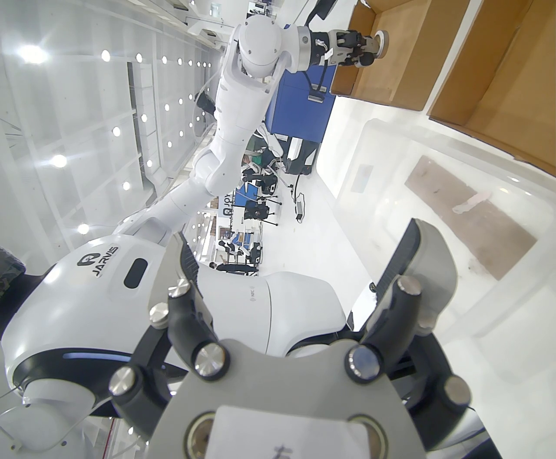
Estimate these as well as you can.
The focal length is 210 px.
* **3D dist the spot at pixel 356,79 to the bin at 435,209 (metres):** 0.451
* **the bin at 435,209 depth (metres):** 0.328
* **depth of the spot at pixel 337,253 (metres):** 1.882
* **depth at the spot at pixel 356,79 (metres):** 0.578
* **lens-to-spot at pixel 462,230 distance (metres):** 0.285
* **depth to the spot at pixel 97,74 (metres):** 3.518
